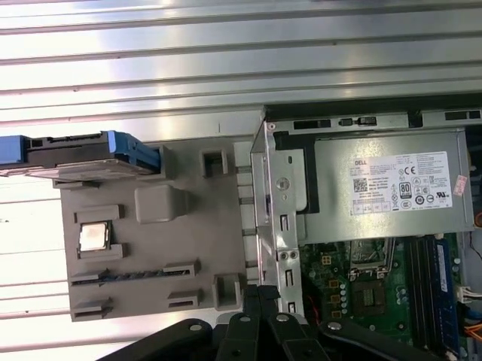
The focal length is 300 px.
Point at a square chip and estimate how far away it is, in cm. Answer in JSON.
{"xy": [369, 302], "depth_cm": 35.7}
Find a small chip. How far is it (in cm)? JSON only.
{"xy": [334, 283], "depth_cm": 35.6}
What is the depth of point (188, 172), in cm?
37.0
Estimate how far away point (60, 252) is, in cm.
37.0
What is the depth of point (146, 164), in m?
0.293
